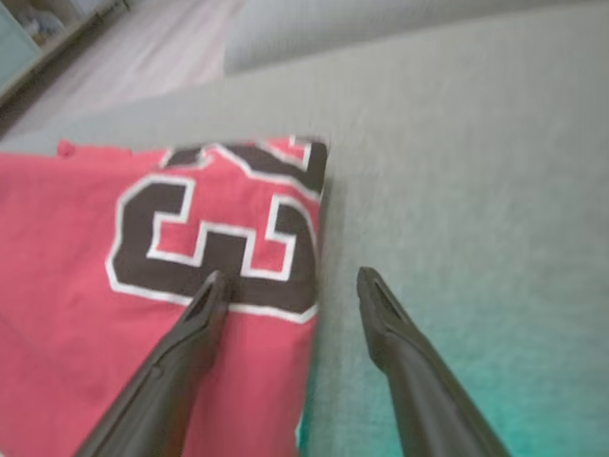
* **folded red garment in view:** yes
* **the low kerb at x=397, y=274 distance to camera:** low kerb not visible
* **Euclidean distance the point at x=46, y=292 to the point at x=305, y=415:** 106 mm
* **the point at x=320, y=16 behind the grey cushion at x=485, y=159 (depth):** 284 mm
